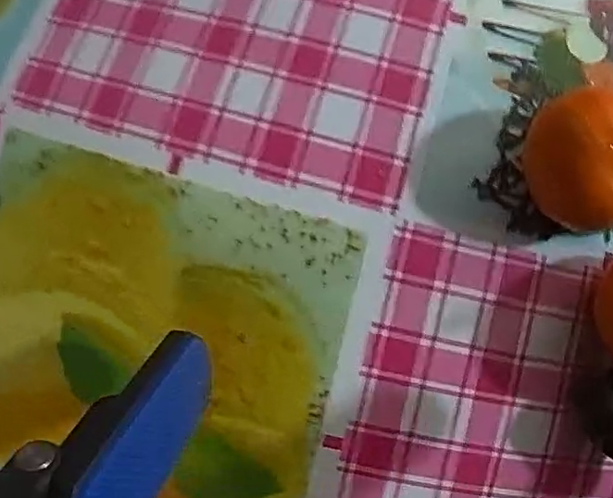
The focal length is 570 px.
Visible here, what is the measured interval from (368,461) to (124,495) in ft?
0.24

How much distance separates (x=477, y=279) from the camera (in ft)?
0.47

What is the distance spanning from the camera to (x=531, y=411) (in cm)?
14.0

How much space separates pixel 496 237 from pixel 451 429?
0.173 feet

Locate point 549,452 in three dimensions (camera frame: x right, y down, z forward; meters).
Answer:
(0.063, 0.058, 0.138)

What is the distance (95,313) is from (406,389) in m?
0.09

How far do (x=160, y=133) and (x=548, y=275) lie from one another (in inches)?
4.42

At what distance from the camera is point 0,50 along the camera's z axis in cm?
15.6

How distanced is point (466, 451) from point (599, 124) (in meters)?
0.09

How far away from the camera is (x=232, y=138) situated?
5.91 inches

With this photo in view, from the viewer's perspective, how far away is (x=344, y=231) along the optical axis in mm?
147

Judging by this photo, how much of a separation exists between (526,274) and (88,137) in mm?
127

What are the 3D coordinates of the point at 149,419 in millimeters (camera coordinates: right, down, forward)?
(-29, 30, 96)

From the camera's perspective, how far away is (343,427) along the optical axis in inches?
5.61

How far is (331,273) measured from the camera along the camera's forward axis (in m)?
0.15

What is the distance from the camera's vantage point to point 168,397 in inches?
4.07

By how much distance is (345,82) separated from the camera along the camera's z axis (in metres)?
0.15

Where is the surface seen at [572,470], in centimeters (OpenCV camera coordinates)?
(7.0, 6.4, 13.8)
